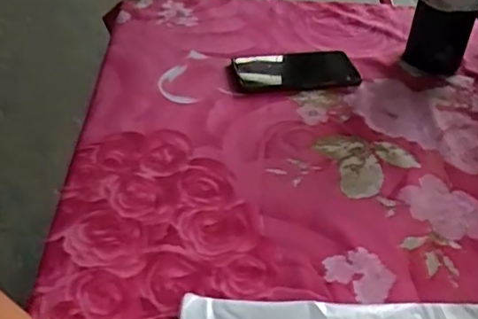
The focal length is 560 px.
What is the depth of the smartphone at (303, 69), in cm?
76.0
